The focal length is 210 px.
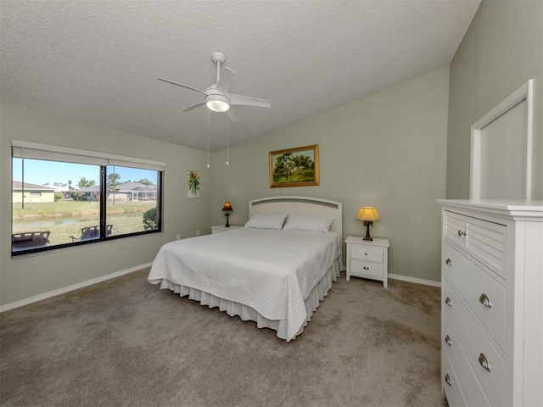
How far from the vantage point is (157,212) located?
418 centimetres

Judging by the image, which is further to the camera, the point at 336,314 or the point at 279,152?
the point at 279,152

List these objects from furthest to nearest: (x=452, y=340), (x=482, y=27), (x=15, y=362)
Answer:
(x=482, y=27) > (x=15, y=362) > (x=452, y=340)

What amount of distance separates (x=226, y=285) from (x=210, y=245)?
0.62m

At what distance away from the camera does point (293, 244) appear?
2676mm

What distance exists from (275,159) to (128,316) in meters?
3.37

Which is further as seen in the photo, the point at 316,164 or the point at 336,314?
the point at 316,164

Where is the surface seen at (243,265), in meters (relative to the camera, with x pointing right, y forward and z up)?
(-0.27, 2.05, -0.60)

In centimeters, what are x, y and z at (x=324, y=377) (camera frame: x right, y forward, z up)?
(38, 152, -125)

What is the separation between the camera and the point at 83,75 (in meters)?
2.16

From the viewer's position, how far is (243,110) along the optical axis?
11.2 ft

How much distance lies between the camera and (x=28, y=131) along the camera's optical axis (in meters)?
2.56

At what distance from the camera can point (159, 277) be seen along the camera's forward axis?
8.61 feet

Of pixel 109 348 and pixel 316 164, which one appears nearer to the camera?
pixel 109 348

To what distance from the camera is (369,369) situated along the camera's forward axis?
160 centimetres

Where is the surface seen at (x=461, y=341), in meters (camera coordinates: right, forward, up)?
(0.95, 1.06, -0.69)

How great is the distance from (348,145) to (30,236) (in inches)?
184

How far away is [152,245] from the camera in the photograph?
13.1ft

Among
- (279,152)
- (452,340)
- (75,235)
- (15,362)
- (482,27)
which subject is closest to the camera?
(452,340)

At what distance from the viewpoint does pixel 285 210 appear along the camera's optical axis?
4164 mm

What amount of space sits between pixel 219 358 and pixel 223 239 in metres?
1.47

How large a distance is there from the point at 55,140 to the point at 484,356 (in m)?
4.38

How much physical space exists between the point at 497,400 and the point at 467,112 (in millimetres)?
2702
